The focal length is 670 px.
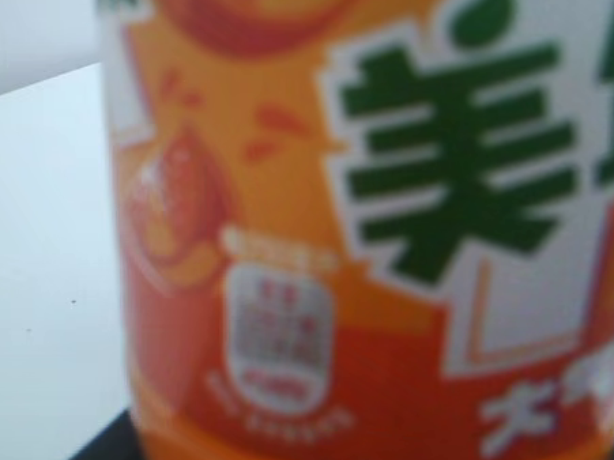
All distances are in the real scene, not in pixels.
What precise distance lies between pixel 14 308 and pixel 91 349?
50 millimetres

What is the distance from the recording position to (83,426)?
0.253 metres

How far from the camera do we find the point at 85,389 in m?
0.270

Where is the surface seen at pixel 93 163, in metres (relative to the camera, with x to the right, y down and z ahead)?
(-0.143, -0.044, 0.456)

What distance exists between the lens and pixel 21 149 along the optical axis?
47.2 cm

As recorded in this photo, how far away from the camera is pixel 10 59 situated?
0.639 meters

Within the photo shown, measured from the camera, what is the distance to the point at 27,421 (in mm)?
255

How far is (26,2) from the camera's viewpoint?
634 millimetres

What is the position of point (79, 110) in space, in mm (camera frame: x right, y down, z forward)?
(-181, -95, 544)

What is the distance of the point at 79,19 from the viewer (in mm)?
694

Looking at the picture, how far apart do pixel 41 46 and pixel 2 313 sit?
0.433 m

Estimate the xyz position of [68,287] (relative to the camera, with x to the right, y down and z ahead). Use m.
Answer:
(-0.114, 0.028, 0.329)

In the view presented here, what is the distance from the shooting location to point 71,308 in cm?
31.5

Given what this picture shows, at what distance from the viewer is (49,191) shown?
41.8 cm

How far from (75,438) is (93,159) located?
25.3cm
